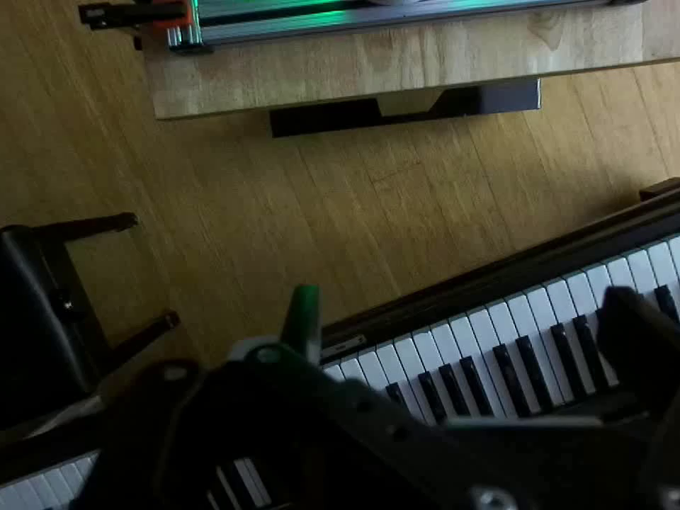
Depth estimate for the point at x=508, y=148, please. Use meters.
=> Approximately 1.308 meters
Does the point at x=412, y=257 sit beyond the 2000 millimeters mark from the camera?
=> No
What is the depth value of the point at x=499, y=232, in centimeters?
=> Approximately 135.0 centimeters
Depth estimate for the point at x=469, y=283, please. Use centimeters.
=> Approximately 63.3 centimeters
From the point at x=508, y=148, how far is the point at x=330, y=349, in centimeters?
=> Approximately 88.1 centimeters
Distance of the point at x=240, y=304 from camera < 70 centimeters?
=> No
